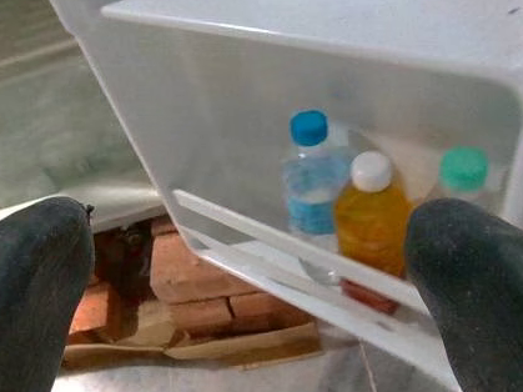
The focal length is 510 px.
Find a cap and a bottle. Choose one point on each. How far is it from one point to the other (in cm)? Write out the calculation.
Cap: pixel (372, 170), depth: about 39.5 cm
Bottle: pixel (313, 170), depth: about 43.8 cm
Difference across the image: about 3.8 cm
Depth difference = 43.8 - 39.5 = 4.3 cm
Total distance = sqrt(difference across the image^2 + depth difference^2) = sqrt(3.8^2 + 4.3^2) = 5.7 cm
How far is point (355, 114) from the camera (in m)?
0.40
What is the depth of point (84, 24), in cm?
39.7
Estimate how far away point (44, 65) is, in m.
0.67
